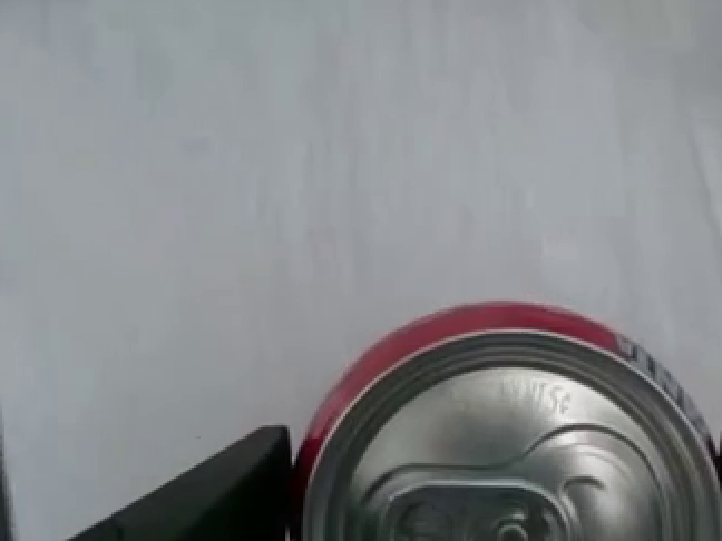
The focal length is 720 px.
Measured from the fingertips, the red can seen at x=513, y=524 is 0.02 meters away.
